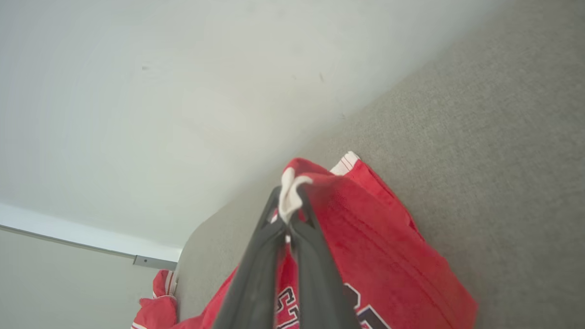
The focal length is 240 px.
Which one's nearer, point 100,47 or point 472,56?
Answer: point 472,56
Estimate the real-world distance between point 404,158 and point 100,47.
Answer: 0.507m
dist point 84,102 to point 176,280?
Answer: 0.435m
What's the z-distance of point 404,158 from the camera?
Answer: 0.210m
Looking at this photo, what's the depth of point 176,280?
Answer: 0.538m
Estimate depth: point 84,102.
Answer: 0.495m
